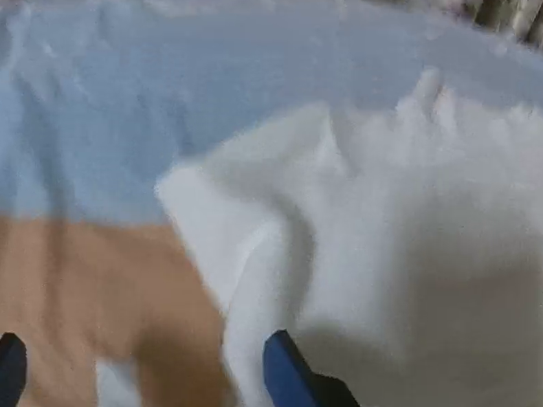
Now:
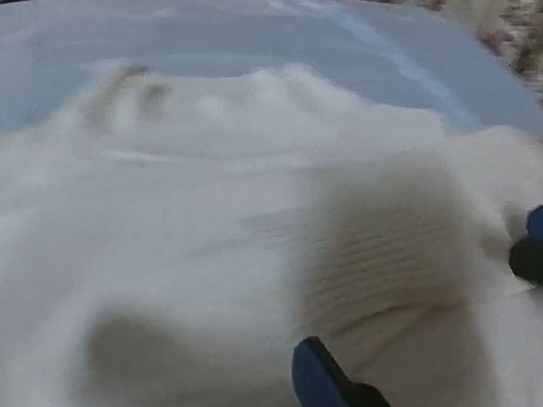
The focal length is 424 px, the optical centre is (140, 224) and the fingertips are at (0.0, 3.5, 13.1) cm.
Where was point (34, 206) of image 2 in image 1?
[406, 179]
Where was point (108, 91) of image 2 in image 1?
[433, 95]
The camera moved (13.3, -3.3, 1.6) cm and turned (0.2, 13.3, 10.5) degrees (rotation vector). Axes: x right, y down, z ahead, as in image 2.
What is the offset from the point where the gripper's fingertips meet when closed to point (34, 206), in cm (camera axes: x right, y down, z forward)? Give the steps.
Same point in image 1: (406, 179)
Lens distortion: too large to triangulate
Depth by eye ≈ 19.4 cm
Right of the camera ≈ -5.0 cm
Down from the camera ≈ -0.8 cm
From the fingertips = (right, down, depth) - fingertips = (-5.0, -0.8, 19.4) - (0.0, 3.5, 13.1) = (-5.0, -4.3, 6.3) cm
Between the fingers? no
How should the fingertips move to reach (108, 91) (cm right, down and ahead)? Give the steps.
Same point in image 1: (433, 95)
Lens distortion: too large to triangulate
Depth by eye ≈ 23.6 cm
Right of the camera ≈ -1.9 cm
Down from the camera ≈ -7.7 cm
From the fingertips = (right, down, depth) - fingertips = (-1.9, -7.7, 23.6) - (0.0, 3.5, 13.1) = (-1.9, -11.2, 10.5) cm
Between the fingers? no
